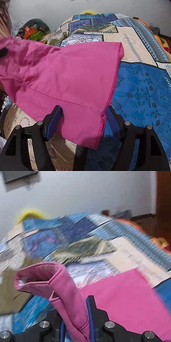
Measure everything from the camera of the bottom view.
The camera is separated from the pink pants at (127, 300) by 27 centimetres.
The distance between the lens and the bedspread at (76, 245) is 52 centimetres.
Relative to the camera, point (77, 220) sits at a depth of 77 centimetres.
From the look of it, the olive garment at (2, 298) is 39 centimetres from the camera.
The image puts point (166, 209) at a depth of 181 centimetres.
